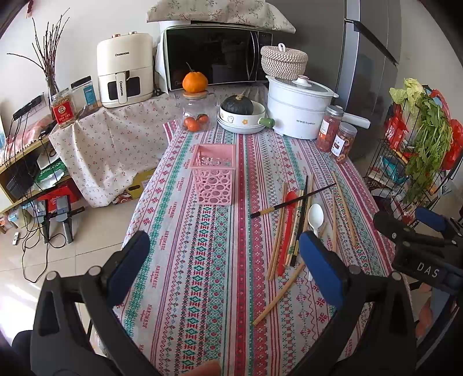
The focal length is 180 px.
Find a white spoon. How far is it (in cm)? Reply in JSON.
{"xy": [315, 217], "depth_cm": 31.4}
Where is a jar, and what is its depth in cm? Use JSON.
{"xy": [333, 112], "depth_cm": 41.1}
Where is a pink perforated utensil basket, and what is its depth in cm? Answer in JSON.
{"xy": [217, 184], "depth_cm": 31.5}
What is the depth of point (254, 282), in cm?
23.8
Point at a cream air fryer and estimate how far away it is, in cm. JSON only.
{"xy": [124, 57], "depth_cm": 43.8}
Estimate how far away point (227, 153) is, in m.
0.345
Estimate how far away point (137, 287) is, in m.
0.221
